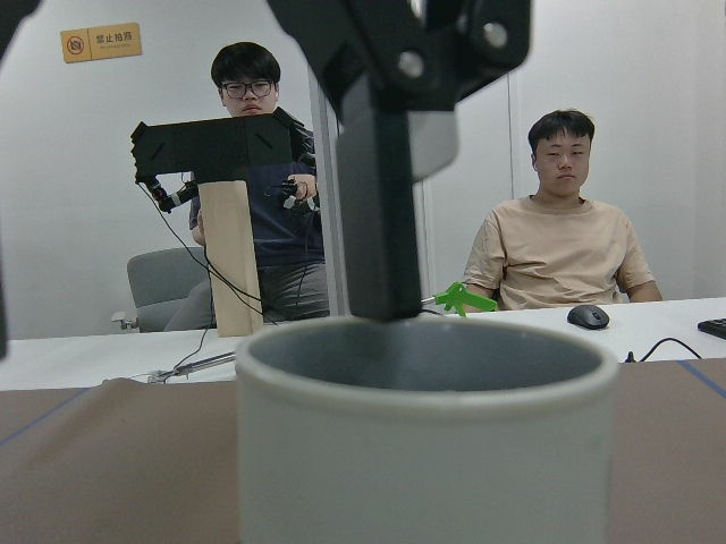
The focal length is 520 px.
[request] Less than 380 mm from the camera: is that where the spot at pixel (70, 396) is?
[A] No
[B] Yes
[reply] [A] No
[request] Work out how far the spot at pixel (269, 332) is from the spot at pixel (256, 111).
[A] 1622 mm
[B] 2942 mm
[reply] [A] 1622 mm
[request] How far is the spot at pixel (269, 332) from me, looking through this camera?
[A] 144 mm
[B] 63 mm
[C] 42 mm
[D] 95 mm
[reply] [A] 144 mm
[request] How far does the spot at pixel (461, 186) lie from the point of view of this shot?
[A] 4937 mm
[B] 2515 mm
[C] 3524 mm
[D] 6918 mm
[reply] [B] 2515 mm
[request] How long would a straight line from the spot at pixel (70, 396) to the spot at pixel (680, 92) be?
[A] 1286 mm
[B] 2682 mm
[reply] [B] 2682 mm
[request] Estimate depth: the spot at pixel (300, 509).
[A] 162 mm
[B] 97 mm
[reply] [B] 97 mm
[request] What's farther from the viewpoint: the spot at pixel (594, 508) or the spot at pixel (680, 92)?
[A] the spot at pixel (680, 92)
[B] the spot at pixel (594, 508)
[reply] [A] the spot at pixel (680, 92)
